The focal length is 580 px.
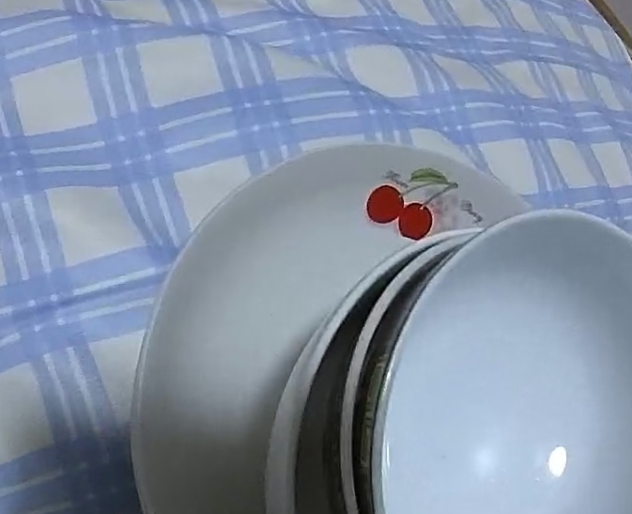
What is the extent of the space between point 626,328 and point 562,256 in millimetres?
31

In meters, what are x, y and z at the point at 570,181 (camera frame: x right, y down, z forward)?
(0.138, -0.047, 0.296)

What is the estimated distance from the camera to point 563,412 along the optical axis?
0.148m

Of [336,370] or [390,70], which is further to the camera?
[390,70]

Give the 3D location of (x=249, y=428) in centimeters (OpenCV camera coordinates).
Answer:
(-1.9, 5.0, 16.4)

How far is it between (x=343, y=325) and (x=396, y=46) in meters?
0.199

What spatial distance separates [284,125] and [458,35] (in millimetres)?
149

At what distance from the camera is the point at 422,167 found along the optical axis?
0.690 feet

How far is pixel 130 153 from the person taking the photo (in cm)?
20.7

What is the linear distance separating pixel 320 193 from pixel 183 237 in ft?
0.166

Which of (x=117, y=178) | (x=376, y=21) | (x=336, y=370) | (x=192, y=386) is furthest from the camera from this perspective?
(x=376, y=21)

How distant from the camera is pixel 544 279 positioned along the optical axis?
143 millimetres

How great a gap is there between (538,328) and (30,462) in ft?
0.506

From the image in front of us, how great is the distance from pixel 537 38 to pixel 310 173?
246 mm

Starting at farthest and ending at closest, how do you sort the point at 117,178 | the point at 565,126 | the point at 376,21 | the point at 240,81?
the point at 565,126 > the point at 376,21 > the point at 240,81 > the point at 117,178

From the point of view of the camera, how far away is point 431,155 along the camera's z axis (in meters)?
0.209

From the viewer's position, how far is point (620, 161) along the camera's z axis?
0.329 meters

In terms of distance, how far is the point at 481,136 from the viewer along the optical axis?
0.275m

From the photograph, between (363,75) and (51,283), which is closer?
(51,283)

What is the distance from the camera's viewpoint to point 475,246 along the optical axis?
0.131m

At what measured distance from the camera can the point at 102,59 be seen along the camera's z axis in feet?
0.697

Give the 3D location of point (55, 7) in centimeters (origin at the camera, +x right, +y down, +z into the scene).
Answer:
(-10.4, -11.3, 21.5)

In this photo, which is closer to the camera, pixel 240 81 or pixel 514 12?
pixel 240 81
